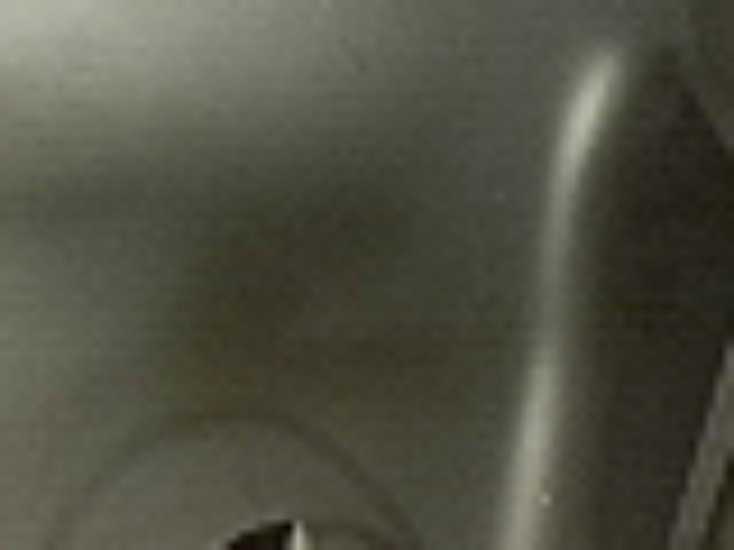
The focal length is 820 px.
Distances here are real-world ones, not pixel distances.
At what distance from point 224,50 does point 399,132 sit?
4.6cm

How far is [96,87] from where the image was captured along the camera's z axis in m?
0.17

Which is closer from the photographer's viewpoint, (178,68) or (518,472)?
(178,68)

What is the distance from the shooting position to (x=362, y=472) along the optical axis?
216mm

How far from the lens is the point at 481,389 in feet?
0.72

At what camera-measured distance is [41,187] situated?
175 mm

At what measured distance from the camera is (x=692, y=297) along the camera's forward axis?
7.95 inches

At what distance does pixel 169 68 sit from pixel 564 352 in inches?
4.86

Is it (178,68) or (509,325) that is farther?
(509,325)

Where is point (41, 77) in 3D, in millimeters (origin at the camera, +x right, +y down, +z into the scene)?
(-67, -41, 171)

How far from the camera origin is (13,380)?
0.18m

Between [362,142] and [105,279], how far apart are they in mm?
67

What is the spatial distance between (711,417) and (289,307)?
0.11m

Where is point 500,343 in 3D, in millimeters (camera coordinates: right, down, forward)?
(36, 18, 220)

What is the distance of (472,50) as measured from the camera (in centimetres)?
20.3

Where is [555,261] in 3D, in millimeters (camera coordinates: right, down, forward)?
(50, -4, 217)

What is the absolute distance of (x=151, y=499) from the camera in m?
0.20

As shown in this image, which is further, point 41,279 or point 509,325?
point 509,325

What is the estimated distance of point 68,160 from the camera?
17.6 centimetres

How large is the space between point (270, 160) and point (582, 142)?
0.269 feet

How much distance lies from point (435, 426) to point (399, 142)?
76 mm
